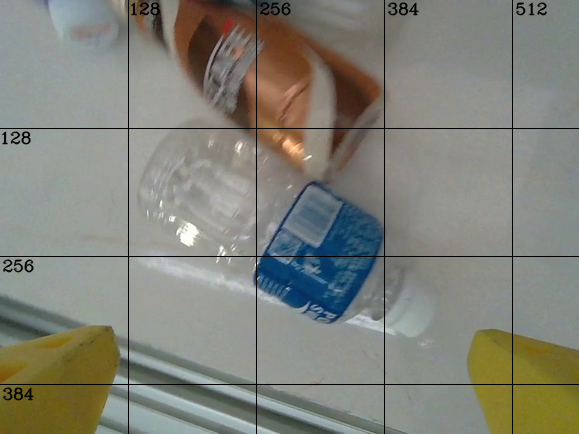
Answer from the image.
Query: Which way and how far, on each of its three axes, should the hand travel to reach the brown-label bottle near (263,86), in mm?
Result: 13 mm left, 53 mm up and 98 mm forward
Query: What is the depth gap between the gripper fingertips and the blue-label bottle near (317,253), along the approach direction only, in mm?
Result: 69 mm
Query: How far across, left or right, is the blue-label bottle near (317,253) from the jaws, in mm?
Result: 11 mm right
